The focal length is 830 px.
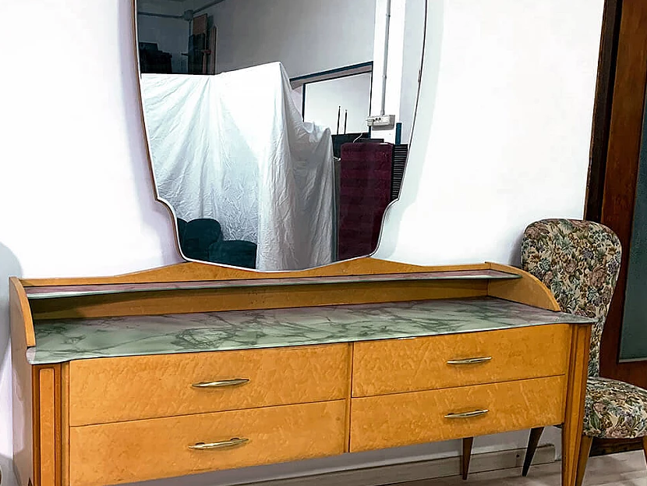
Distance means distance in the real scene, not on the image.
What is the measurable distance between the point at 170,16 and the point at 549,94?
139 centimetres

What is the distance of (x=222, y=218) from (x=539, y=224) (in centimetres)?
115

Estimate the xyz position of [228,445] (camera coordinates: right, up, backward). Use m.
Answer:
(-0.23, -0.49, -1.97)

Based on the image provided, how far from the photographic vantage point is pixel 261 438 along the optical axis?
2.02 m

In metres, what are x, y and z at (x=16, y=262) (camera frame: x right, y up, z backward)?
(-0.83, -0.05, -2.20)

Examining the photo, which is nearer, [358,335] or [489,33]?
[358,335]

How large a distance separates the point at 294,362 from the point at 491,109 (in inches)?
49.6

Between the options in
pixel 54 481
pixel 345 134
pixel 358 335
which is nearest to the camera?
pixel 54 481

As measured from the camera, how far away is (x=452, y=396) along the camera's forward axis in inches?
89.4

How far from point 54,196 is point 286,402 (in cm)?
85

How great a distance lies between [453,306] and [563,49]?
100 centimetres

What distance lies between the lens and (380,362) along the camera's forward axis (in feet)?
7.04

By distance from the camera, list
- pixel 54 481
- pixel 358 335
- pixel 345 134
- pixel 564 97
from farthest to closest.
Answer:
pixel 564 97 > pixel 345 134 > pixel 358 335 > pixel 54 481

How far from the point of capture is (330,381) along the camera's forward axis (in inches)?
82.1

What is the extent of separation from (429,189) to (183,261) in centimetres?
89

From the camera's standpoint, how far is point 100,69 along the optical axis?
2236mm

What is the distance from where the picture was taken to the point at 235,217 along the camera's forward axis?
2.33 metres

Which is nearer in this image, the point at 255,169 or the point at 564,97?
the point at 255,169

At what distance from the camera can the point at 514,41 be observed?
2.85m

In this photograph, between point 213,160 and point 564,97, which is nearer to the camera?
point 213,160

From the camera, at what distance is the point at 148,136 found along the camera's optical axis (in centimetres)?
222

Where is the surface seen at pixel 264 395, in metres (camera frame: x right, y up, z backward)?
(-0.14, -0.37, -2.01)

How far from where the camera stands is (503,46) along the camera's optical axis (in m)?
2.83
